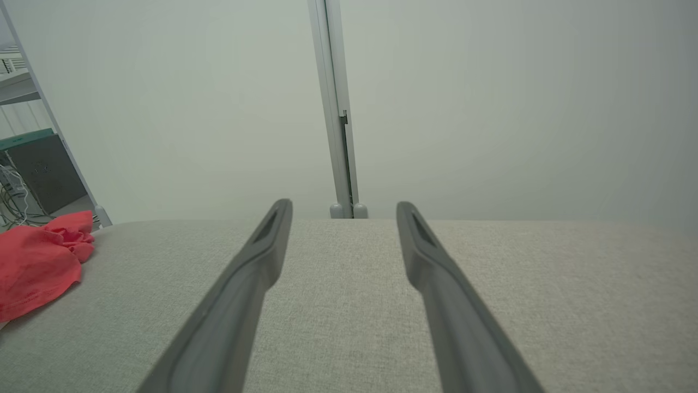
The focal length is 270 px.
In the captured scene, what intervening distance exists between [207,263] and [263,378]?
20.2 centimetres

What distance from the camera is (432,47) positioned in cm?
55.6

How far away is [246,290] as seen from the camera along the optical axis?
0.07m

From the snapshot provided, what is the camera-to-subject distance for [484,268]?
0.30m

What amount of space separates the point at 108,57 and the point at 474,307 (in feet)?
3.51

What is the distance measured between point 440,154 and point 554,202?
296 mm

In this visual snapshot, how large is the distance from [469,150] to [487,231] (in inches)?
12.18

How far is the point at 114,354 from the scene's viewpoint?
0.25 m

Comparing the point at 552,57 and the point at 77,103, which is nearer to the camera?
the point at 552,57

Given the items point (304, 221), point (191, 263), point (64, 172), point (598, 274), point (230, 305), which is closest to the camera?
point (230, 305)

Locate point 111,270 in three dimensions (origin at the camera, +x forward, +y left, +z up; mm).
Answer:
(380, 348, -112)

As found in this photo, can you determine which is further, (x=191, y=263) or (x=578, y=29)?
(x=578, y=29)

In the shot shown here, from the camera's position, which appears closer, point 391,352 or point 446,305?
point 446,305

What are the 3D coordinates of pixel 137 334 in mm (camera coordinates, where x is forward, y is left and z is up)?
(264, 216, -143)

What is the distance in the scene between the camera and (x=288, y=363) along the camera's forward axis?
223mm

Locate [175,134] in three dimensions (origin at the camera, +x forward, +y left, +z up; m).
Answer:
(0.796, 0.522, 0.183)

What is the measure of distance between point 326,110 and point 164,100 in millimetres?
483

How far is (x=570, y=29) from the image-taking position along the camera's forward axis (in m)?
0.49

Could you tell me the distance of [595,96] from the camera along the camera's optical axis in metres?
0.52

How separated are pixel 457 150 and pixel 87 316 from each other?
704mm

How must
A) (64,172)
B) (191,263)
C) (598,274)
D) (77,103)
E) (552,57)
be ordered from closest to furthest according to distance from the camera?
(598,274) < (191,263) < (552,57) < (77,103) < (64,172)

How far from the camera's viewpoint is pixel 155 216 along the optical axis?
3.209ft

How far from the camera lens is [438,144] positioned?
25.23 inches
